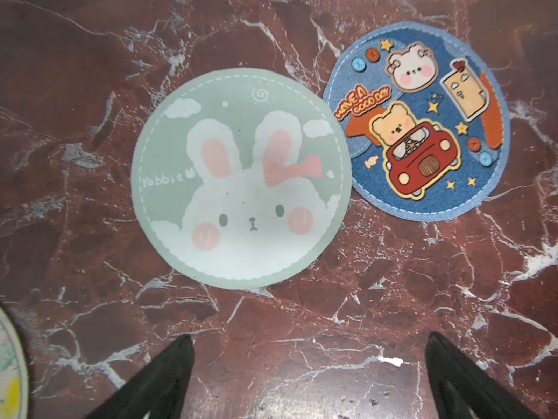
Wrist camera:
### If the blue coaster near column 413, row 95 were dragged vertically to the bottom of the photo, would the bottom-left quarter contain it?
No

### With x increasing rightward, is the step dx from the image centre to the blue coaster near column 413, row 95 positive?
Yes

